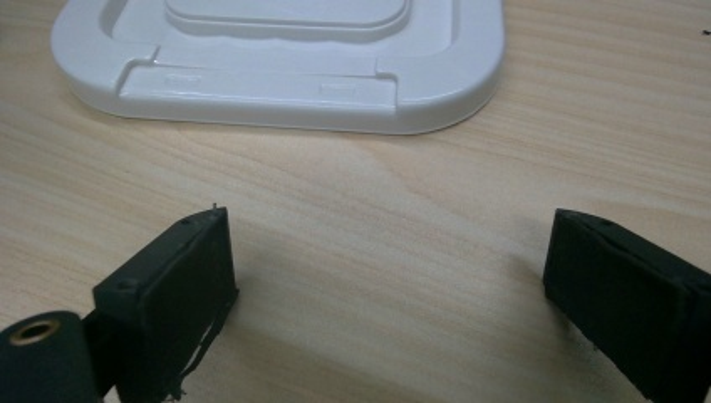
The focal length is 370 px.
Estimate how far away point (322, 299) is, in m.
0.099
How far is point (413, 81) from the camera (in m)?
0.119
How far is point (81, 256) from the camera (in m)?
0.105
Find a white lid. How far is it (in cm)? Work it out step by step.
Pixel: (376, 66)
Endpoints: (61, 67), (498, 67)
Apparent size = 498 - 61 = 437 px
Physical size ≈ 14.9 cm
Distance = focal length × physical size / apparent size = 370 × 14.9 / 437 = 12.6 cm
